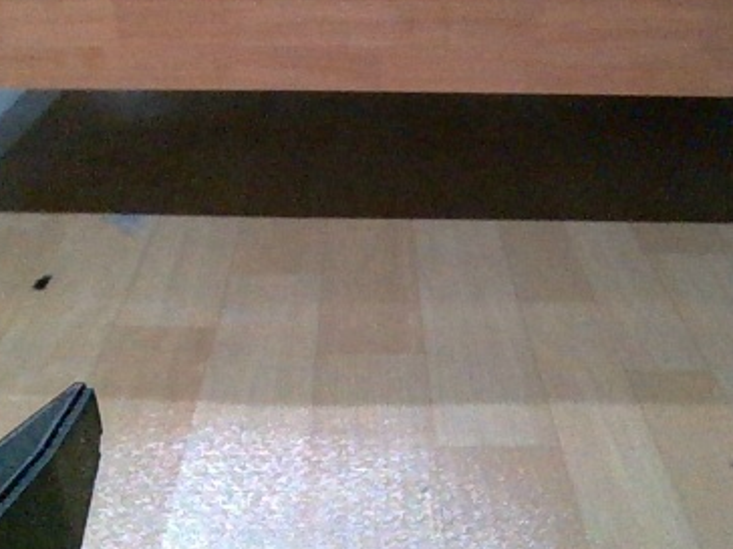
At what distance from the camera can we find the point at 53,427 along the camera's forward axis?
0.09m

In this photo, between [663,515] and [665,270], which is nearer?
[663,515]

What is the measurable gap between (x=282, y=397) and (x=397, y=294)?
241mm

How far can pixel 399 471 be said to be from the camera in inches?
32.62

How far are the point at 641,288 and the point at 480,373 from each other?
291 millimetres

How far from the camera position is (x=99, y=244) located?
46.42 inches

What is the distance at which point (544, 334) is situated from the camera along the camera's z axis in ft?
3.34

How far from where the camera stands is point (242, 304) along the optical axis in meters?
1.06

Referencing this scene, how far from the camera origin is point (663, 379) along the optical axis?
95.7 centimetres

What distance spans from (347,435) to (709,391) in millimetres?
427

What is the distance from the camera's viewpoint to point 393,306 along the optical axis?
1.06 metres

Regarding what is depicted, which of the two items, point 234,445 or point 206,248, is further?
point 206,248

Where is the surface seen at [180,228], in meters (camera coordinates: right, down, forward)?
(-0.284, -0.071, 1.219)

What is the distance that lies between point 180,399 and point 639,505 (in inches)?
19.79

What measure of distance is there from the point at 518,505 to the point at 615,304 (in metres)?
0.38

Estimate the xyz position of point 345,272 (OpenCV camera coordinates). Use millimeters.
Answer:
(-30, -4, 1127)

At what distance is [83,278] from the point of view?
1.11 metres

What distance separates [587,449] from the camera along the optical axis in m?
0.86

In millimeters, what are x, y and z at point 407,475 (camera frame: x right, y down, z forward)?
(42, 204, 826)

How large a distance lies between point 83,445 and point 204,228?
1148 mm
